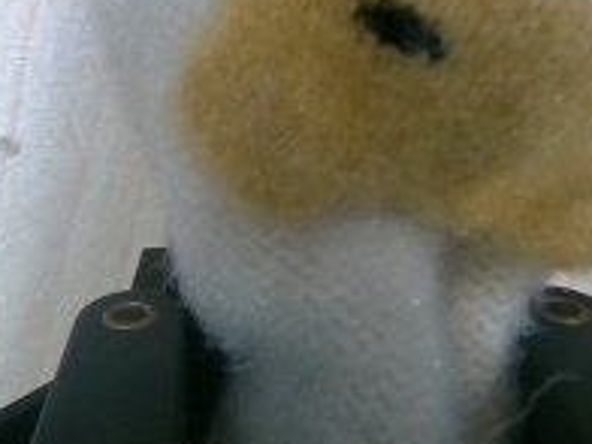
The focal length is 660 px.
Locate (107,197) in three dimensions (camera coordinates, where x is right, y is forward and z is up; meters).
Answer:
(-0.033, 0.114, 0.004)

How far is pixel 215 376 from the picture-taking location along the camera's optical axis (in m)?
0.078

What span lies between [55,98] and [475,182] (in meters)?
0.081

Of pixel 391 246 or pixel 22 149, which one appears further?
pixel 22 149

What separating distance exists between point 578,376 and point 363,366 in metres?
0.022

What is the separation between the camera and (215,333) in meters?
0.075

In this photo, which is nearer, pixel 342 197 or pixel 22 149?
pixel 342 197

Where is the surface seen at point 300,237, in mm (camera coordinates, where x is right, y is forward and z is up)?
(0, 66, -2)

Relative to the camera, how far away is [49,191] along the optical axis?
114 millimetres

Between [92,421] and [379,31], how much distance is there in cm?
4.5

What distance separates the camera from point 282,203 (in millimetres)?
66

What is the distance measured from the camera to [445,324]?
0.224 ft

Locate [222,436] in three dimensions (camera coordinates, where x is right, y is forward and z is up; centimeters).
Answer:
(-0.9, 7.7, -2.5)

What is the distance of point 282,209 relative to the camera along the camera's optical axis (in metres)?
0.066

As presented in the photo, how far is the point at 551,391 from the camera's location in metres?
0.067

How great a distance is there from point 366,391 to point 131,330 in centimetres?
2.8

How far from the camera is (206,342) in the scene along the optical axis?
78 millimetres

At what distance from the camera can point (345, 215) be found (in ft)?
0.215

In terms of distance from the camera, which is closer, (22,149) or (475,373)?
(475,373)

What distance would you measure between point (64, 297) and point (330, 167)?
0.067m

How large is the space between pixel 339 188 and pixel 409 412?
0.023 m
